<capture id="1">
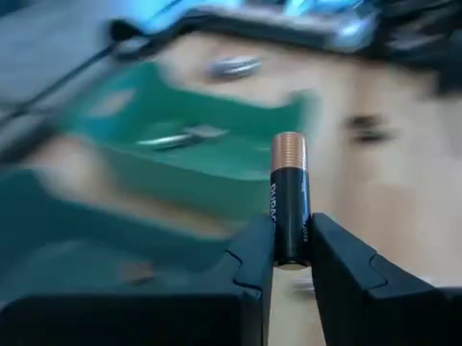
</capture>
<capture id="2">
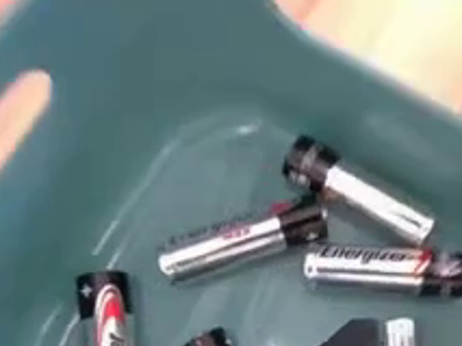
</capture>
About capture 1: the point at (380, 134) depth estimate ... 14.9 inches
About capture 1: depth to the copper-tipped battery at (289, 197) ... 3.9 inches
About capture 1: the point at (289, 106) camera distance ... 12.9 inches
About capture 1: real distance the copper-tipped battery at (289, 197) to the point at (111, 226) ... 7.6 inches
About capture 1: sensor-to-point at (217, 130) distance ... 14.7 inches
